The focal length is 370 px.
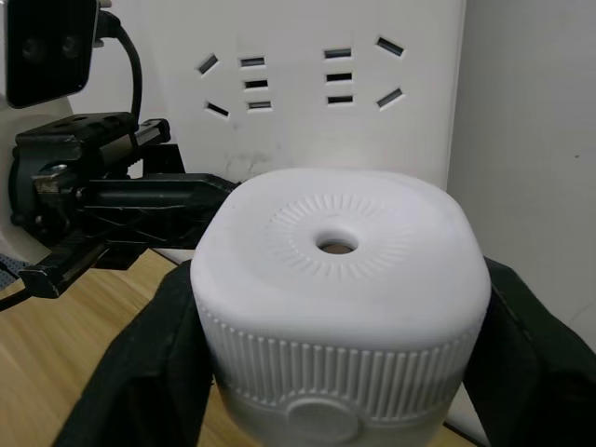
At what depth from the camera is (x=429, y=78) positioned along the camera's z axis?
9.5 cm

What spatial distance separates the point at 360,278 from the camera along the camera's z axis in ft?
0.21

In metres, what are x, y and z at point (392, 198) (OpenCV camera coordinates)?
(0.021, -0.005, 0.083)

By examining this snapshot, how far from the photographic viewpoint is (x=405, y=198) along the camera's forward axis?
3.26 inches

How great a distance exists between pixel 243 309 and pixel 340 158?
2.59 inches

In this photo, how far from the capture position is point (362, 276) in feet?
0.21

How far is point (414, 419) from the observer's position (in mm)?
66

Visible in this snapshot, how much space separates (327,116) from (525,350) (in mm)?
76

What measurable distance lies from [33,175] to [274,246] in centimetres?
10.4

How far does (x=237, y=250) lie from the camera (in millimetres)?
69

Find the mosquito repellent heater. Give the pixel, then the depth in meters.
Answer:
(340,297), 0.061 meters

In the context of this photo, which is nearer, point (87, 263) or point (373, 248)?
point (373, 248)

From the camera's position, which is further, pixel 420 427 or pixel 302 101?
pixel 302 101

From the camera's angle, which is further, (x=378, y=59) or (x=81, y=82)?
(x=81, y=82)

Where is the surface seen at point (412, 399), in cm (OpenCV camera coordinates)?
(2.0, 3.1, 6.3)

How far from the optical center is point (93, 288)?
41.7 centimetres

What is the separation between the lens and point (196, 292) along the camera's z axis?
6.4 centimetres

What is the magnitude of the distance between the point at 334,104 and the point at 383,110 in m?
0.01
